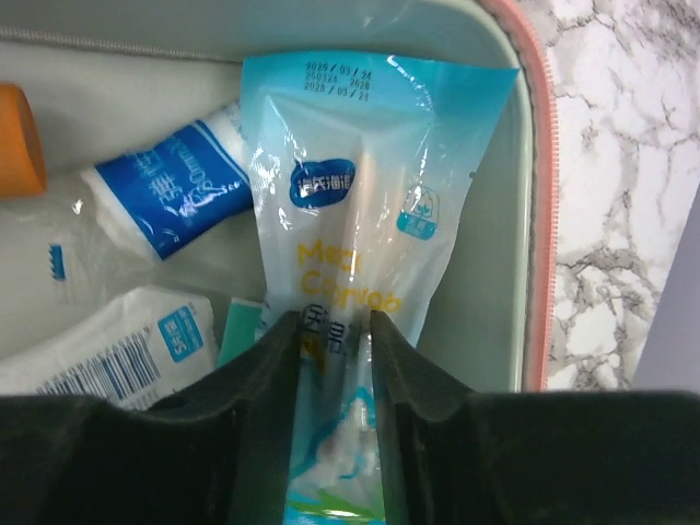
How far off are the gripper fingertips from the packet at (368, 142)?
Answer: roughly 6 cm
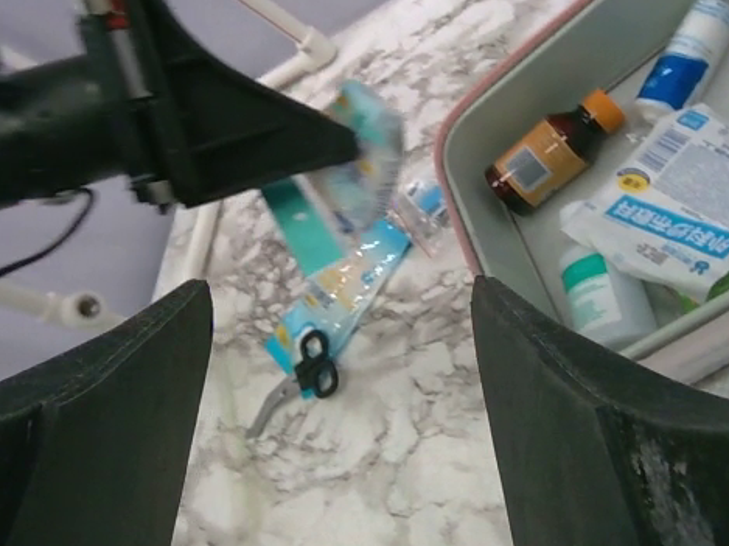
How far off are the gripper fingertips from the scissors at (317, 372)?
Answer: roughly 43 cm
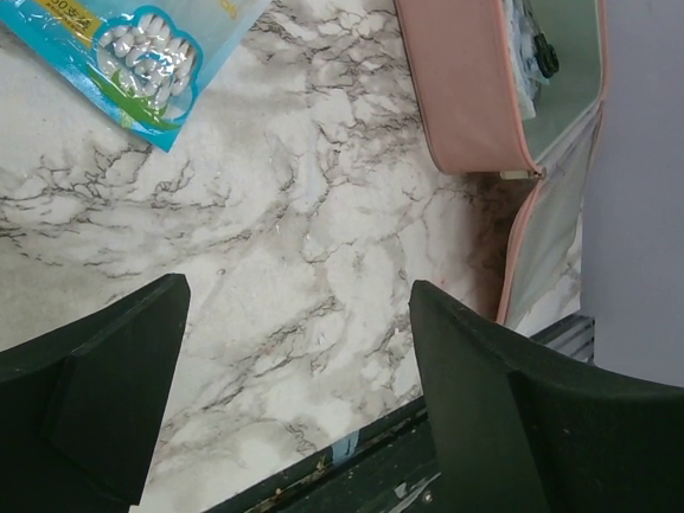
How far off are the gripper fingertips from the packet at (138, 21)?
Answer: roughly 17 cm
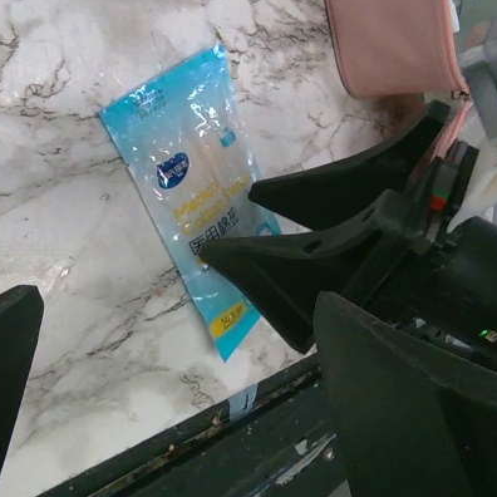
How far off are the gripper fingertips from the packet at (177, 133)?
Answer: roughly 16 cm
